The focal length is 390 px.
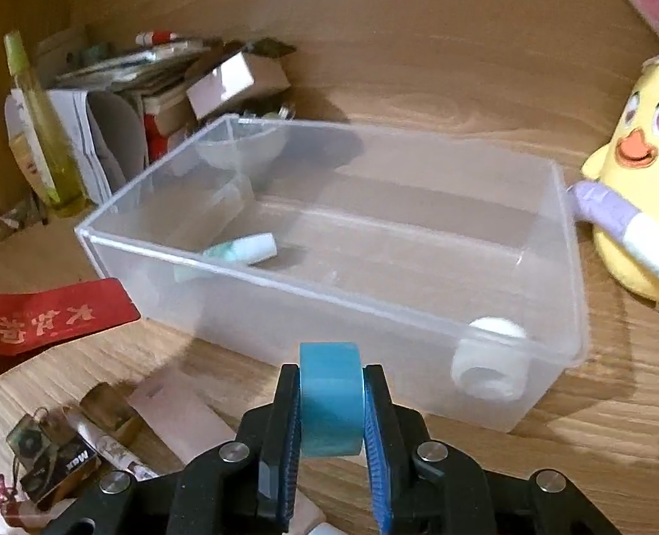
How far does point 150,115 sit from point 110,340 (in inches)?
8.63

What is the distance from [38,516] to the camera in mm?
122

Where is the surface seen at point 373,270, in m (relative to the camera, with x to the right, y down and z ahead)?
(0.030, 0.002, 0.262)

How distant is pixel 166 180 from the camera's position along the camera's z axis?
0.817ft

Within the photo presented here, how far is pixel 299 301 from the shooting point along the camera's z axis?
0.506 ft

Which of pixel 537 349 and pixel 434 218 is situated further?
pixel 434 218

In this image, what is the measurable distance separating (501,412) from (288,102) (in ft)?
1.05

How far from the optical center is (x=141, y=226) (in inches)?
9.24

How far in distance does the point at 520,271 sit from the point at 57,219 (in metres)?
0.46

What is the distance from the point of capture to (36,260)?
308 mm

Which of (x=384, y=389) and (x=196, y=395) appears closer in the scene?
(x=384, y=389)

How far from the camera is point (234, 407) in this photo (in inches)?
7.56

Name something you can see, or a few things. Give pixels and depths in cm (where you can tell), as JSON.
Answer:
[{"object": "clear plastic box", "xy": [554, 268]}, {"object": "pale green tube", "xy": [240, 249], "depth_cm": 25.9}, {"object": "blue tape roll", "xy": [331, 400], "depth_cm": 10.6}, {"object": "white tape roll", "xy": [492, 362], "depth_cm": 13.4}]

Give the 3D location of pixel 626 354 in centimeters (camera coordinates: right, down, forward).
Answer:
(19.0, 5.3, 19.0)

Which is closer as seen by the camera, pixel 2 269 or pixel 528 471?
pixel 528 471

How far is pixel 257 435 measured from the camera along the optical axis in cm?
8.6

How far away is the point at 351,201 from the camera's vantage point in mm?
306

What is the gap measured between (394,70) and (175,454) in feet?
1.14
